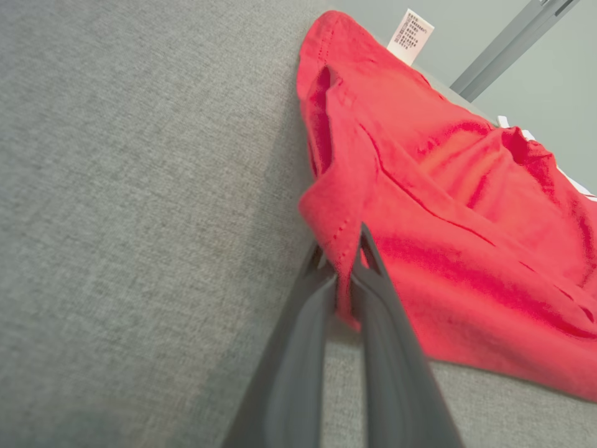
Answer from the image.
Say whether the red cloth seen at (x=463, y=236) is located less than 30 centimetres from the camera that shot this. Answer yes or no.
Yes.
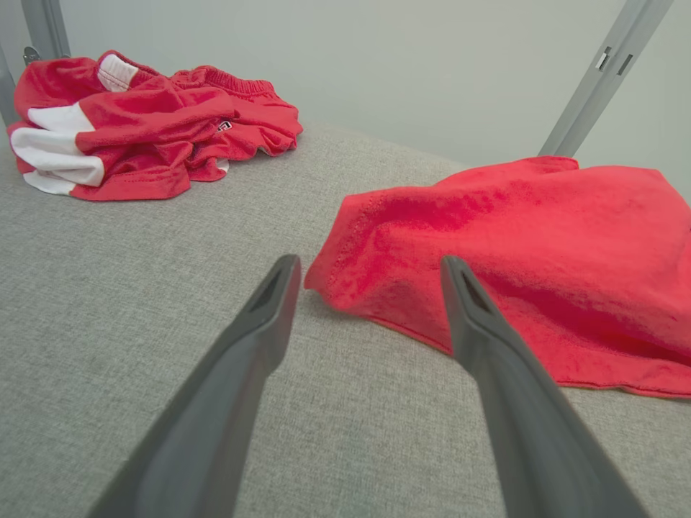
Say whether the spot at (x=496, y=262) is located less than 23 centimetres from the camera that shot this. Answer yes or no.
Yes.
